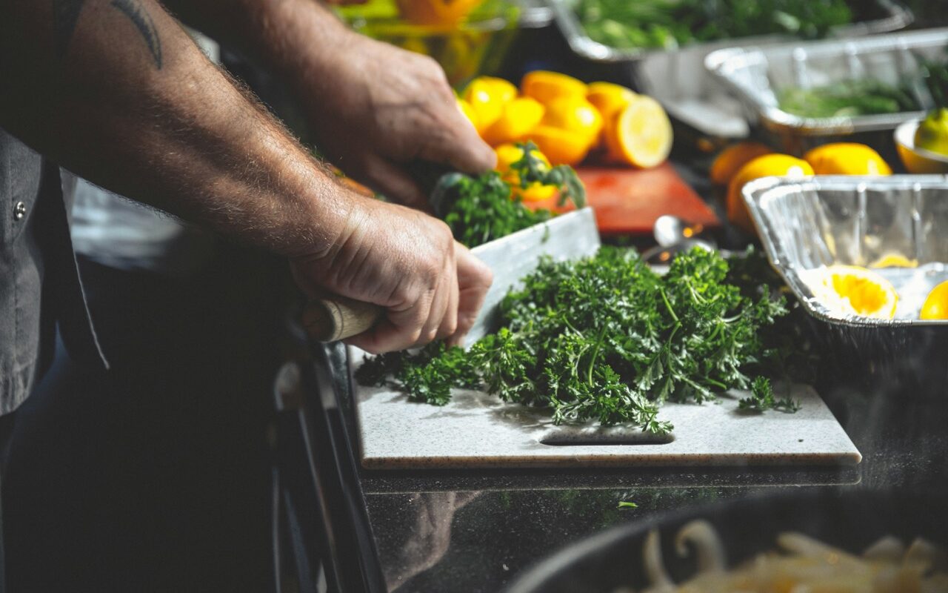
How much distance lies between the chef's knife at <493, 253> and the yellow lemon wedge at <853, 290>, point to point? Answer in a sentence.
Measured in 3D, the distance from the chef's knife at <493, 253> to the yellow lemon wedge at <853, 290> is 0.27 m.

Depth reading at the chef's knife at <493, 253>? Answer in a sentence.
The distance between the lens and the chef's knife at <493, 253> is 1.07 m.

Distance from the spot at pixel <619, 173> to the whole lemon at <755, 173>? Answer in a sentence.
Between the whole lemon at <755, 173> and the spot at pixel <619, 173>, the distance is 0.22 m.

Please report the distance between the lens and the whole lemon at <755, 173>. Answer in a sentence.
The whole lemon at <755, 173> appears at a camera distance of 1.25 m.

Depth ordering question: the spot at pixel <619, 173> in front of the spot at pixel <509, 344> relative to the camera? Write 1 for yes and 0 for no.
0

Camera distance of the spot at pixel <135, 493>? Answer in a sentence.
The spot at pixel <135, 493> appears at a camera distance of 1.38 m.

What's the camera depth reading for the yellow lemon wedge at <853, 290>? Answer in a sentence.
The range from the camera to the yellow lemon wedge at <853, 290> is 1.05 m.

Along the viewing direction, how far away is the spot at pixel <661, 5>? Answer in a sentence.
From the viewpoint of this photo, the spot at pixel <661, 5> is 1.83 m away.

